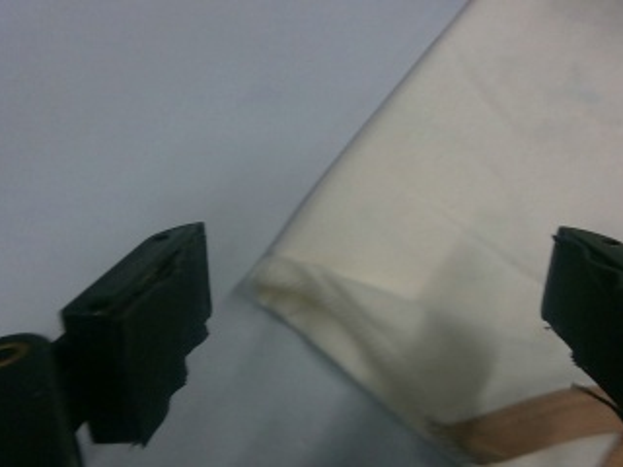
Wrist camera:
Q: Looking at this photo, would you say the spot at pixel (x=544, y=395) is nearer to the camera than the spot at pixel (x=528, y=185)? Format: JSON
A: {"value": true}
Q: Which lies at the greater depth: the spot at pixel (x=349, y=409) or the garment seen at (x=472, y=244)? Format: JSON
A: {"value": "garment seen at (x=472, y=244)"}
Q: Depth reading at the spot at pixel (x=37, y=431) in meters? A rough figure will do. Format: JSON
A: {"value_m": 0.05}
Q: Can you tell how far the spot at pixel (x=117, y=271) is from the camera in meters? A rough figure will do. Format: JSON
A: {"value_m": 0.08}
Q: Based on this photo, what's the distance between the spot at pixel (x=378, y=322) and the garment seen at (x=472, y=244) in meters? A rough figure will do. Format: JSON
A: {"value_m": 0.04}
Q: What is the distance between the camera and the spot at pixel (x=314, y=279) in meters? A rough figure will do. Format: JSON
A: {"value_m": 0.13}
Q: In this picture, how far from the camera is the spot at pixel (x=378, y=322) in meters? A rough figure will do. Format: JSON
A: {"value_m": 0.13}
